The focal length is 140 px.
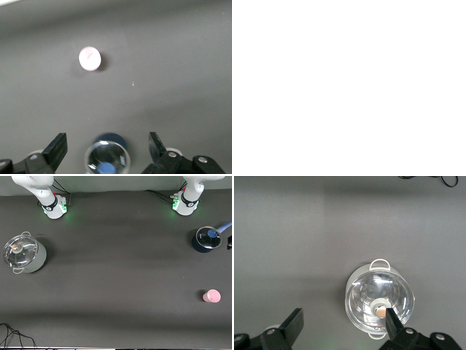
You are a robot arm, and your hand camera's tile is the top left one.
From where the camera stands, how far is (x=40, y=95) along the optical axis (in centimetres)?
58.9

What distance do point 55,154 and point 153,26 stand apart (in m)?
0.555

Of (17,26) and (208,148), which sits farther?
(208,148)

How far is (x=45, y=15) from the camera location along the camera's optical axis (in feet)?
1.785

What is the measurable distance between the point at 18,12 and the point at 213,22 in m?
0.759

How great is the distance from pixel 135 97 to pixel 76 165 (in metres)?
0.410

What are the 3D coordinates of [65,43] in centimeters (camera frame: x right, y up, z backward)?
(-20.8, 17.9, -55.9)

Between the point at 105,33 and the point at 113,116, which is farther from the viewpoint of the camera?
the point at 113,116

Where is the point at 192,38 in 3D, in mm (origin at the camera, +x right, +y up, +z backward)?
(295, 199, -550)

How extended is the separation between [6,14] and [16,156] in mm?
602

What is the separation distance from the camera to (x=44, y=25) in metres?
0.550

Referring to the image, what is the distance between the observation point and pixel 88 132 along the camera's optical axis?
0.610m

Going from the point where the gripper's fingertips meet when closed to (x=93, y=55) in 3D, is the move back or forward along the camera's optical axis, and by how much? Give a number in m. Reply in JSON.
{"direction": "forward", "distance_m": 0.342}

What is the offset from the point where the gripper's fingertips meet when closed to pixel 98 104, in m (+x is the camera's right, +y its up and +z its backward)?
(-0.069, -0.004, -0.428)

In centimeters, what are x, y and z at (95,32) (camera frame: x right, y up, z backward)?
(-8.4, 22.1, -55.2)

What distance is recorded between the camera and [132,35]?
551 mm

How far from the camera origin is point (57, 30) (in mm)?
552

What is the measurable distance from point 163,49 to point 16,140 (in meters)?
0.739

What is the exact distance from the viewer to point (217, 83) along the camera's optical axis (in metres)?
0.575

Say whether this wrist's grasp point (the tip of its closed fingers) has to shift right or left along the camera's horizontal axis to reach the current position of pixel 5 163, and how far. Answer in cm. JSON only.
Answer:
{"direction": "left", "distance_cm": 6.6}

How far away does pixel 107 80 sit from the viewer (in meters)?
0.578

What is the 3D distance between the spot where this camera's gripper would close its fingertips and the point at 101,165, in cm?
40.0

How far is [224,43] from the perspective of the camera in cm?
55.2

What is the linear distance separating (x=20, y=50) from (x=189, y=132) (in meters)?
0.788
